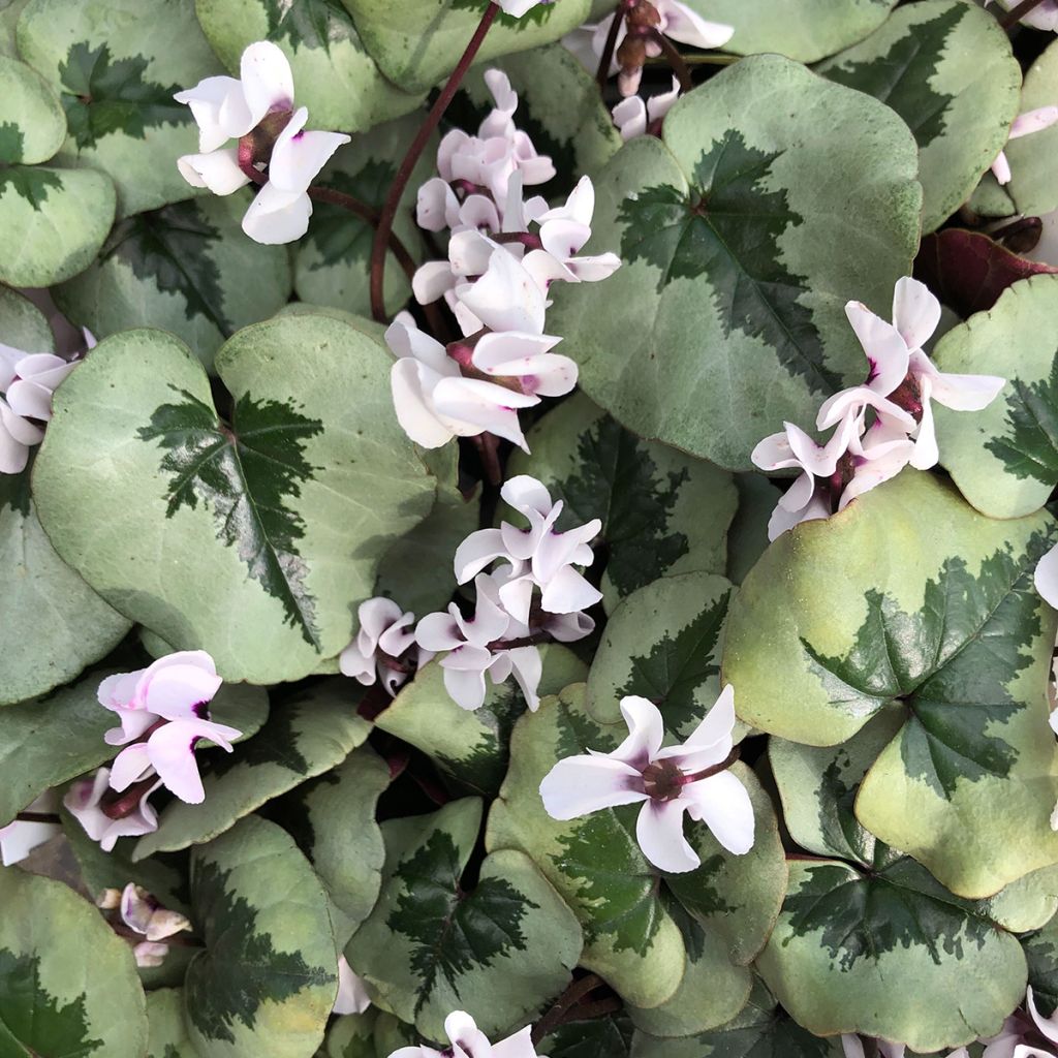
the heart-shaped leaf seen at (x=742, y=258) width (real) = 5.0 cm.
the pink cyclamen flower seen at (x=660, y=784) width (real) = 2.2 cm.
larger by longest dimension, the pale pink petal seen at (x=589, y=786) vs the clump of flowers seen at (x=874, y=413) = The clump of flowers.
length (the cyclamen leaf seen at (x=887, y=948)) = 3.1 cm.
camera depth of the pale pink petal seen at (x=589, y=786) = 17.3 cm.
